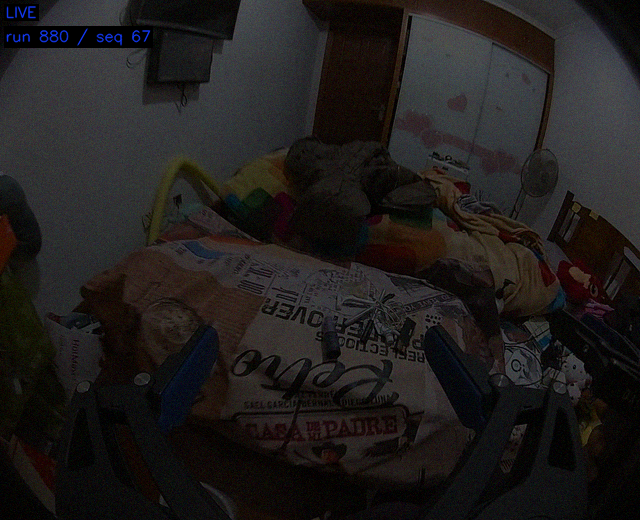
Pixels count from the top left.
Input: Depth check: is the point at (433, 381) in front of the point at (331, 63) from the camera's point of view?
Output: yes
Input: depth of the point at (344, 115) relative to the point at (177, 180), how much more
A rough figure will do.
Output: The offset in depth of the point at (344, 115) relative to the point at (177, 180) is 1.4 m.
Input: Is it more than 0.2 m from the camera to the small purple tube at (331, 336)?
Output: yes
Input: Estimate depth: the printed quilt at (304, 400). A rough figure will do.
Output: The printed quilt at (304, 400) lies at roughly 0.4 m from the camera.
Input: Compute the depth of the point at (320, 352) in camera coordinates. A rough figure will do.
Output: The camera sees the point at (320, 352) at a depth of 0.4 m.
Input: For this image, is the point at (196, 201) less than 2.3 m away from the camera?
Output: yes
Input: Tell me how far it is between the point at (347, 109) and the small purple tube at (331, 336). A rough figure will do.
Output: The distance from the point at (347, 109) to the small purple tube at (331, 336) is 2.9 m.
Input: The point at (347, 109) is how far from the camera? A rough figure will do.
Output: The point at (347, 109) sits 2.5 m from the camera.
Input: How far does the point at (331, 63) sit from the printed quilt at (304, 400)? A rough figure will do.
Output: From the printed quilt at (304, 400) to the point at (331, 63) it is 3.2 m.
